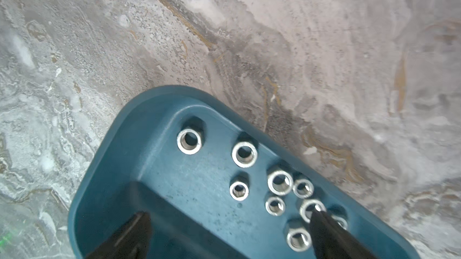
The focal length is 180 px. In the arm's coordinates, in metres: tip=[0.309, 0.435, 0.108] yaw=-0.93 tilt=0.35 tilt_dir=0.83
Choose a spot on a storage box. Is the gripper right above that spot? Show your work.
Storage box: pixel (100, 153)
Spot straight below the gripper: (238, 162)
Gap right in the picture ≈ -0.091 m
Gap up in the picture ≈ 0.024 m
Picture right, in the arm's axes = (cos(yaw), sin(yaw)) = (cos(-0.93), sin(-0.93)) = (0.598, -0.802)
Picture up, in the arm's axes = (-sin(yaw), cos(yaw)) = (0.802, 0.598)
Move = gap right × picture right + gap up × picture up = -0.091 × (0.598, -0.802) + 0.024 × (0.802, 0.598) = (-0.035, 0.087) m
Target = tip + move = (0.309, 0.435) + (-0.035, 0.087) = (0.274, 0.522) m
Length of the move = √((-0.035)² + 0.087²) = 0.094 m
Lined up (within 0.02 m)? 0.094 ≥ 0.02, so no
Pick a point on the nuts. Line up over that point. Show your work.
Nuts: pixel (244, 153)
Spot straight below the gripper: (238, 162)
Gap right in the picture ≈ 0.005 m
Gap up in the picture ≈ 0.005 m
Picture right, in the arm's axes = (cos(yaw), sin(yaw)) = (cos(-0.93), sin(-0.93)) = (0.598, -0.802)
Picture up, in the arm's axes = (-sin(yaw), cos(yaw)) = (0.802, 0.598)
Move = gap right × picture right + gap up × picture up = 0.005 × (0.598, -0.802) + 0.005 × (0.802, 0.598) = (0.007, -0.001) m
Target = tip + move = (0.309, 0.435) + (0.007, -0.001) = (0.316, 0.434) m
Length of the move = √(0.007² + (-0.001)²) = 0.007 m
Lined up before moving (within 0.02 m)? 0.007 < 0.02, so yes
